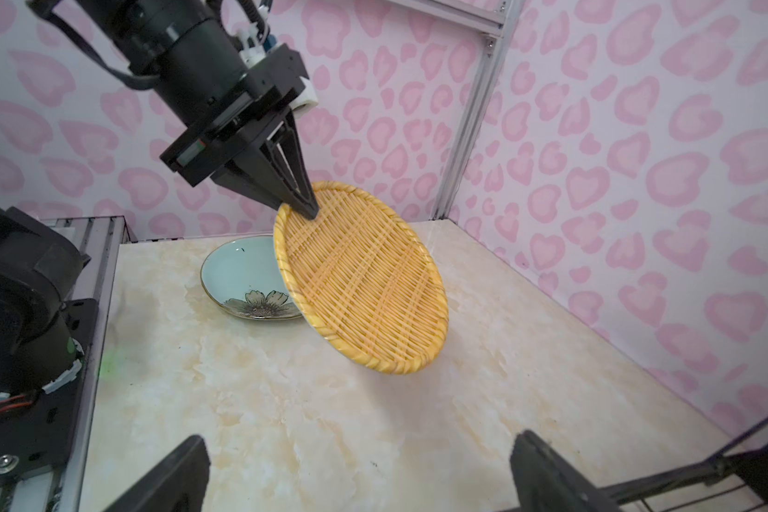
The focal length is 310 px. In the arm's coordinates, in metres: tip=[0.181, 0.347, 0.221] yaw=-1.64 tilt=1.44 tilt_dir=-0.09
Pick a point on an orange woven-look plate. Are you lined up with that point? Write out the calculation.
Orange woven-look plate: pixel (363, 278)
Going straight down, the gripper lands: below the picture
Offset right in the picture ≈ 0.019 m
Offset up in the picture ≈ 0.183 m
Picture right, in the arm's axes = (cos(yaw), sin(yaw)) = (cos(-1.64), sin(-1.64)) = (-0.069, -0.998)
Picture up, in the arm's axes = (-sin(yaw), cos(yaw)) = (0.998, -0.069)
Move = offset right × picture right + offset up × picture up = 0.019 × (-0.069, -0.998) + 0.183 × (0.998, -0.069) = (0.181, -0.032) m
New position = tip + move = (0.181, 0.347) + (0.181, -0.032) = (0.362, 0.315) m
Length of the move = √(0.181² + (-0.032)²) = 0.184 m
Lined up (within 0.02 m)? 0.184 ≥ 0.02, so no
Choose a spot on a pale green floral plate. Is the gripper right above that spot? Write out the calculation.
Pale green floral plate: pixel (242, 278)
Going straight down, the gripper lands: below the picture
Offset right in the picture ≈ -0.137 m
Offset up in the picture ≈ 0.338 m
Picture right, in the arm's axes = (cos(yaw), sin(yaw)) = (cos(-1.64), sin(-1.64)) = (-0.069, -0.998)
Picture up, in the arm's axes = (-sin(yaw), cos(yaw)) = (0.998, -0.069)
Move = offset right × picture right + offset up × picture up = -0.137 × (-0.069, -0.998) + 0.338 × (0.998, -0.069) = (0.347, 0.113) m
New position = tip + move = (0.181, 0.347) + (0.347, 0.113) = (0.528, 0.460) m
Length of the move = √(0.347² + 0.113²) = 0.365 m
Lined up (within 0.02 m)? 0.365 ≥ 0.02, so no
